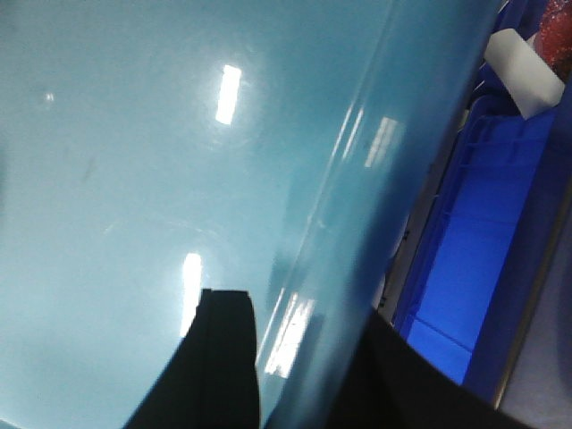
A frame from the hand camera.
**Question:** For the log: distance between the surface at (433, 53) and the surface at (34, 205)? (Unit: inches) No need to be exact. Write numbers in words.
**Answer:** Seven inches.

**Question:** For the log: distance between the surface at (120, 368) and the surface at (324, 220)? (Unit: inches) No need to be exact. Write numbers in words.
**Answer:** Five inches.

**Question:** For the log: distance between the surface at (141, 382) and the surface at (40, 60)? (Unit: inches) No need to be exact. Write numbers in words.
**Answer:** Six inches.

**Question:** Quick one: depth of the surface at (40, 60)? (Unit: inches) No need to be exact. Write numbers in words.
**Answer:** Seven inches.

**Question:** Under 20 inches from the camera, the surface at (120, 368)? (Y/N)
**Answer:** Y.

